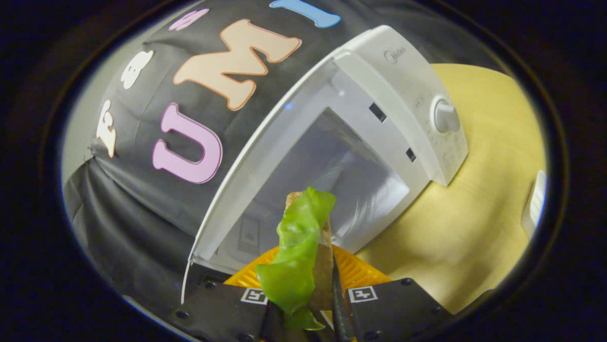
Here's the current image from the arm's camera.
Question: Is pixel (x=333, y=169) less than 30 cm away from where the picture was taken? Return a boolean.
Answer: False

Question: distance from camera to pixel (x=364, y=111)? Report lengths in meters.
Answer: 0.134 m

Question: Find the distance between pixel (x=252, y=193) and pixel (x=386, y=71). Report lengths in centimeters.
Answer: 17.0 cm

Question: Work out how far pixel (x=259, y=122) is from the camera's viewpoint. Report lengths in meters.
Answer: 0.471 m

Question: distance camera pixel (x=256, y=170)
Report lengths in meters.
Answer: 0.136 m

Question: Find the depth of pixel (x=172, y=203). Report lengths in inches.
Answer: 19.9 in

